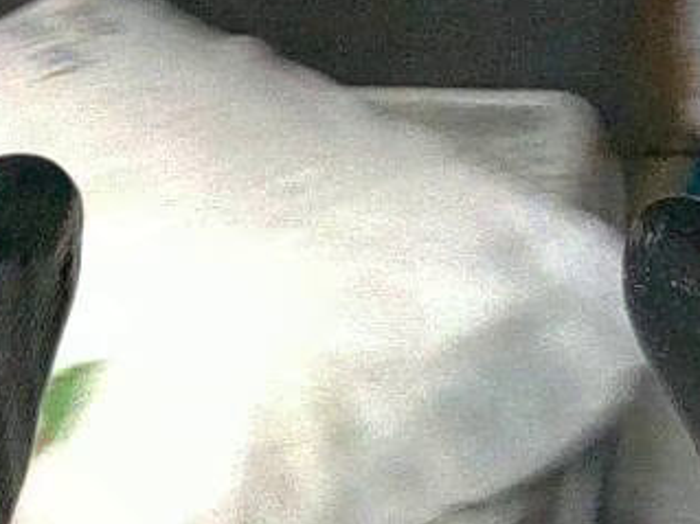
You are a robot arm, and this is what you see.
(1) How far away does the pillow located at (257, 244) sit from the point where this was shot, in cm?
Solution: Around 45.7 centimetres.
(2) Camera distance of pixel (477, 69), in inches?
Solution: Around 31.8 inches.
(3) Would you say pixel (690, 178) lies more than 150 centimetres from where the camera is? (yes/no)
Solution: No.
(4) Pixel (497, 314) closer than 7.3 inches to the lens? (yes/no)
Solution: No.
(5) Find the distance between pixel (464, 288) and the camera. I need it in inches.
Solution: Around 17.9 inches.
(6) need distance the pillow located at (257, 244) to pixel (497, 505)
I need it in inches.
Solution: Around 7.4 inches.
